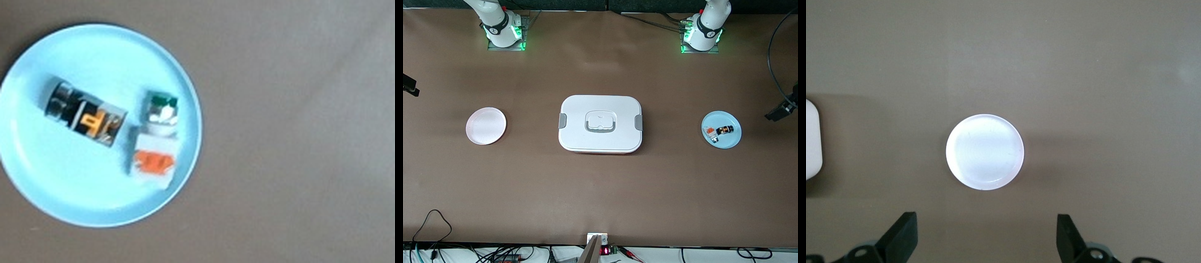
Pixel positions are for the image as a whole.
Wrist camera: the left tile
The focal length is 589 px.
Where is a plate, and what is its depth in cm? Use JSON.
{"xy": [70, 186], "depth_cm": 54.3}
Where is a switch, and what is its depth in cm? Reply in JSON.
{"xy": [85, 115], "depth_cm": 50.0}
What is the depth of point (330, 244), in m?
0.537
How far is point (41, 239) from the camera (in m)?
0.557
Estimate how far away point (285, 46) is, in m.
0.513
